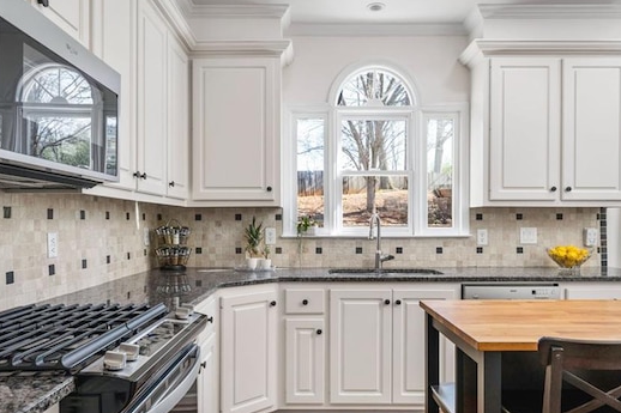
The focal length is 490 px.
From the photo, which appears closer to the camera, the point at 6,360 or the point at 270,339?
the point at 6,360

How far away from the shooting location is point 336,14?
3414 mm

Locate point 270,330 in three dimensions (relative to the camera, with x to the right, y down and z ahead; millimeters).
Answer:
(-236, 735, 2863)

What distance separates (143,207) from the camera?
10.4 feet

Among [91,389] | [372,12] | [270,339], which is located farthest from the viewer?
[372,12]

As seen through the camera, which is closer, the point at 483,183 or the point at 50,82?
the point at 50,82

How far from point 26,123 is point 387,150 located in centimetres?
276

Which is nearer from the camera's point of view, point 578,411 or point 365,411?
point 578,411

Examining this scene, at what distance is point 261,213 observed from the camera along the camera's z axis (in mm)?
3509

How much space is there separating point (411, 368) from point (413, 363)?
0.03 m

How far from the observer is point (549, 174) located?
10.7ft

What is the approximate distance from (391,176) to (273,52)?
48.1 inches

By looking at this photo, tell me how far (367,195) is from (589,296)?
1.57 metres

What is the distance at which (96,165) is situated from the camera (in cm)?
161

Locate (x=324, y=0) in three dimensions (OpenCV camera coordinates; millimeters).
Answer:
(89, -1326, 3206)

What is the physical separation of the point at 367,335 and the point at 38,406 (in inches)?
88.1

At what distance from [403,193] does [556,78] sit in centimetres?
126

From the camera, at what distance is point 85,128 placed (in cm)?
153

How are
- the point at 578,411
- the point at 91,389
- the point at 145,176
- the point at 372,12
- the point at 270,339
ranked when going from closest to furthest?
the point at 91,389 < the point at 578,411 < the point at 145,176 < the point at 270,339 < the point at 372,12

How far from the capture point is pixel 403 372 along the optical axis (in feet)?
9.65

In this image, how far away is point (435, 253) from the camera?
352 cm

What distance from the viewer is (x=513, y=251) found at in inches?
139

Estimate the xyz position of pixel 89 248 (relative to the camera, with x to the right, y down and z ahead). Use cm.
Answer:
(-108, 21, 240)
